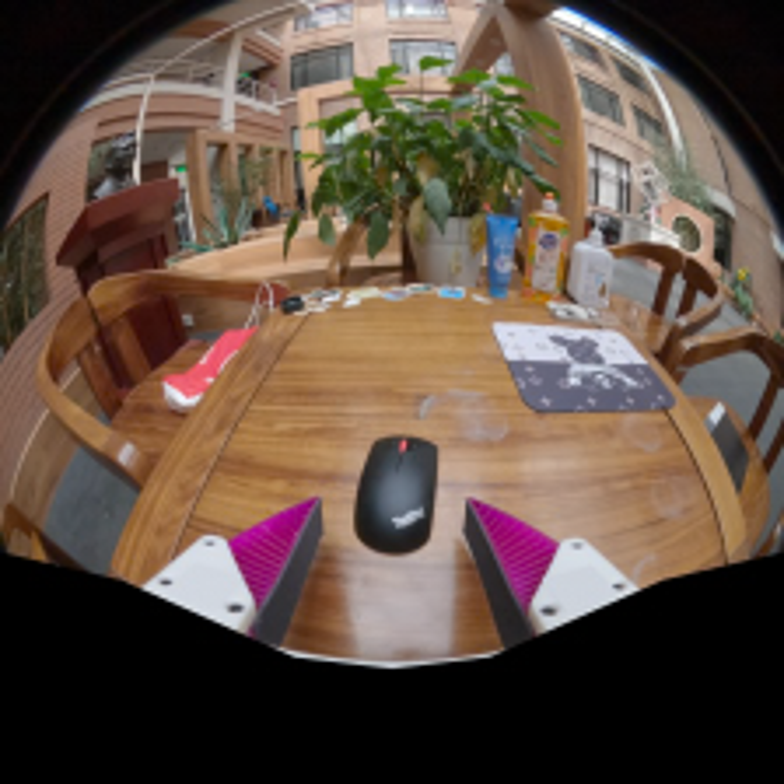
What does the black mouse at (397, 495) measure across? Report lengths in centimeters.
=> roughly 5.4 centimeters
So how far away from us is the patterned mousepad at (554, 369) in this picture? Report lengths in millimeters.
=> roughly 350 millimeters
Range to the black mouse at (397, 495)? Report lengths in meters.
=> roughly 0.199 meters
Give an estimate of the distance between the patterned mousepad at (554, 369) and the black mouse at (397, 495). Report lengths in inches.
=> roughly 10.7 inches
